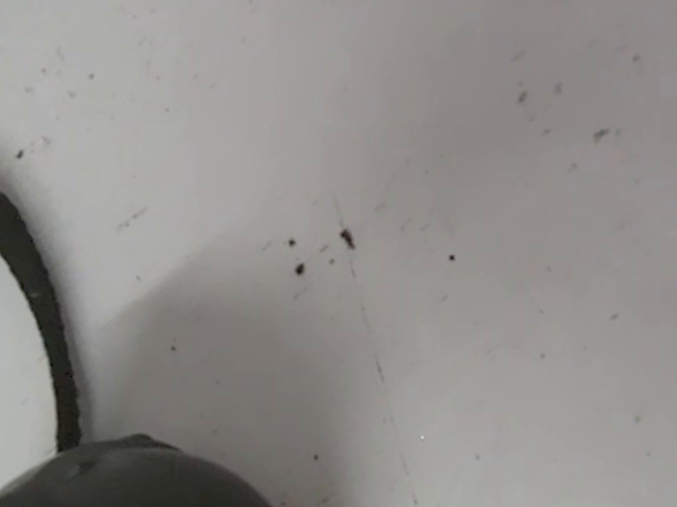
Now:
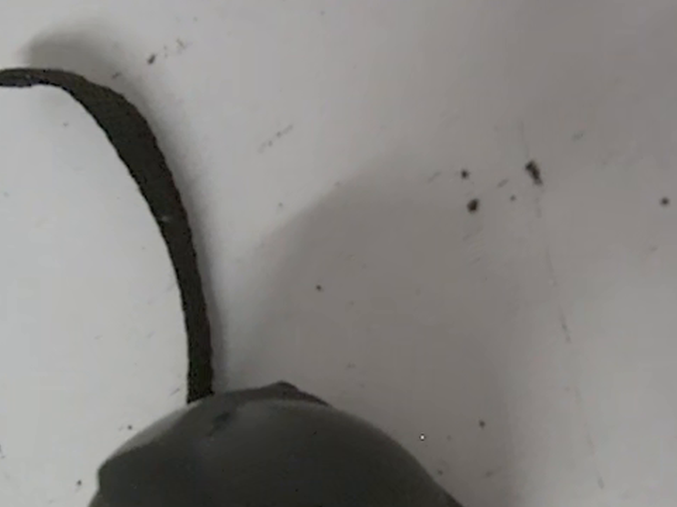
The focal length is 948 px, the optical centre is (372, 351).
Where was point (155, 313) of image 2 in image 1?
[26, 381]
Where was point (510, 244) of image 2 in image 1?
[331, 300]
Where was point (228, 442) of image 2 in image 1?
[88, 485]
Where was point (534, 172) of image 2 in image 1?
[348, 238]
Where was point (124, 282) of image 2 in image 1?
[0, 355]
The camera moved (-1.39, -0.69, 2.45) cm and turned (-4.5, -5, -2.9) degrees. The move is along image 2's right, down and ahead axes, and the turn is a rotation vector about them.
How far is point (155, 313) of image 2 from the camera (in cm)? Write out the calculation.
Match in image 1: (26, 381)
Lens distortion: small
Corrected for the turn = (26, 381) rotated by (4.5, 5, 2.9) degrees = (118, 292)
Disparity in x = 118 − 155 = -37 px
Pixels from centre = 118 − 372 = -254 px
Depth = (focal length × move right − pixels from centre × move ahead) / disparity = (948 × (-1.39) − (-254) × 2.45) / (-37) = (-1317.72 − (-622.3)) / (-37) = -695.42 / (-37) = 18.8 cm
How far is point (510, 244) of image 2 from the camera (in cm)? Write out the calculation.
Match in image 1: (331, 300)
Lens distortion: small, but non-square pixels can throw off triangulation
Depth ≈ 15.5 cm
